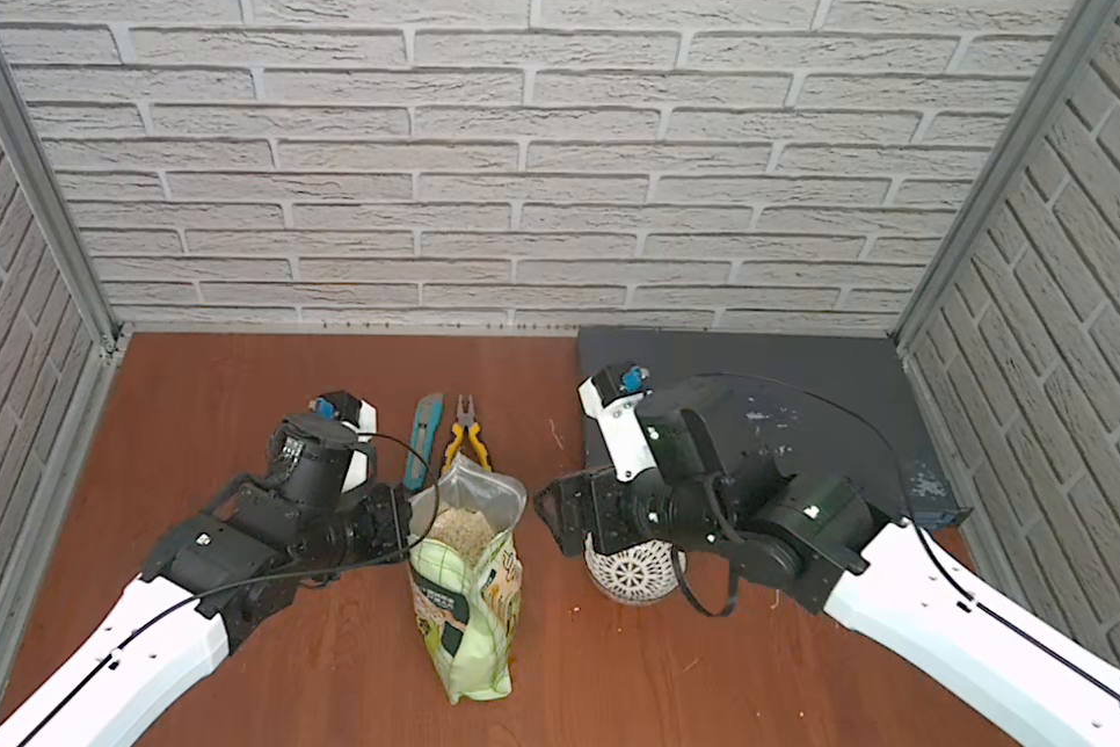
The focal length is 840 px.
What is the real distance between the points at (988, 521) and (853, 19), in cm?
64.4
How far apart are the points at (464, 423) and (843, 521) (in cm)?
64.4
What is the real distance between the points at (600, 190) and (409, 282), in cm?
29.8
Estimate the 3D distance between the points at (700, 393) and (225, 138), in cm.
72.7
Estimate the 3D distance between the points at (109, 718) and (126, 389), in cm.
78.9
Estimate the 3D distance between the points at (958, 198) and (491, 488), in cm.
75.2
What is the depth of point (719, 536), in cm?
55.2
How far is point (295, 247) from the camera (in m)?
1.16
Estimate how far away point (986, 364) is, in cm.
108.7
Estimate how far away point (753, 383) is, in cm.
112.1
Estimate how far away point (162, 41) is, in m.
0.94
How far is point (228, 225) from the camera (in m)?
1.13
